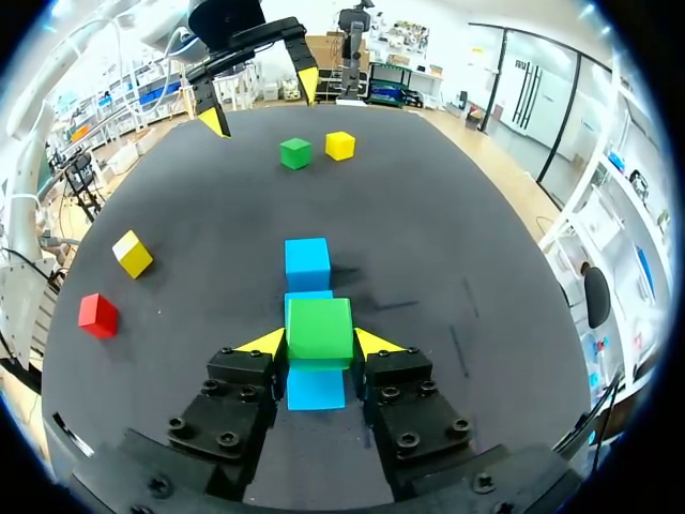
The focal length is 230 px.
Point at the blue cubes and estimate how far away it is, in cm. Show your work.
Position in the image: (307, 260)
Edge pixels: (284, 266), (329, 264)
Span in the image = √((329 - 284)² + (266 - 264)²) = 45 px
Actual span ≈ 3.0 cm
Depth = focal length · actual span / span in the image = 230 · 3.0 / 45 = 15.3 cm
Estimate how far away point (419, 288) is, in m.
0.175
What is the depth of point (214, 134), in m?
0.373
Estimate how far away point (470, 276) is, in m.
0.183
